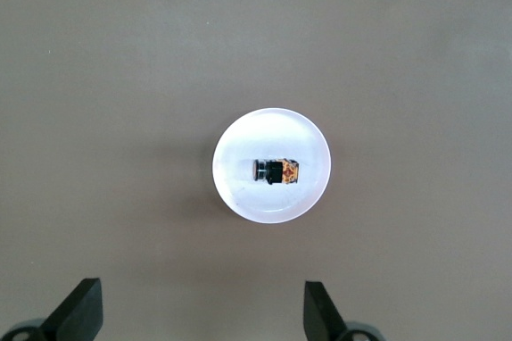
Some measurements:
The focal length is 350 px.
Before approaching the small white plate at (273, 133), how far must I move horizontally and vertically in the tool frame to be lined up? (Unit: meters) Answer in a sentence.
Aligning the claw with the small white plate at (273, 133) in the gripper's frame takes 0.085 m right and 0.063 m up.

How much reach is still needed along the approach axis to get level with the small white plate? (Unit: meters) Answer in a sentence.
Moving straight along its axis, the tool tip reaches the level of the small white plate after 0.392 m.

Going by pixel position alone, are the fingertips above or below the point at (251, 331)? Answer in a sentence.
The fingertips appear above the point at (251, 331) in the photo.

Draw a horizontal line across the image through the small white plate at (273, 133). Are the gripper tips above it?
No.

